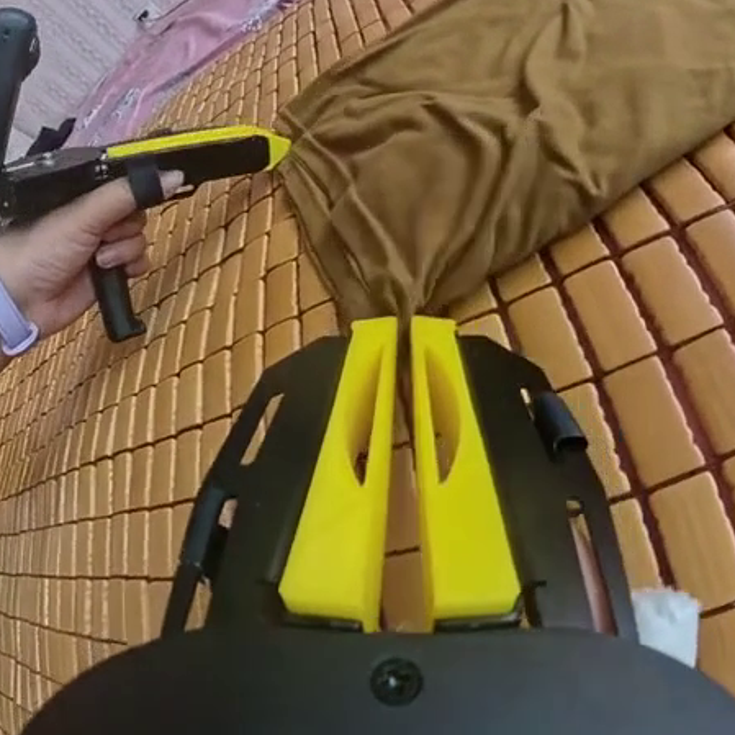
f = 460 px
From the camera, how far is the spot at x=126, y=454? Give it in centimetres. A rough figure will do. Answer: About 30 cm from the camera.
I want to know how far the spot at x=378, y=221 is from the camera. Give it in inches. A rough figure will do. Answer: About 9 in.
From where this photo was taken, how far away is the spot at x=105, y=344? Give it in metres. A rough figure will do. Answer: The depth is 0.39 m.
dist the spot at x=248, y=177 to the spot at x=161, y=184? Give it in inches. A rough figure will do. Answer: They're about 5 in apart.
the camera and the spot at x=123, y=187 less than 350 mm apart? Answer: yep
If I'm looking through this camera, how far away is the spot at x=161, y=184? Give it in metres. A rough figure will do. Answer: I'd estimate 0.24 m.
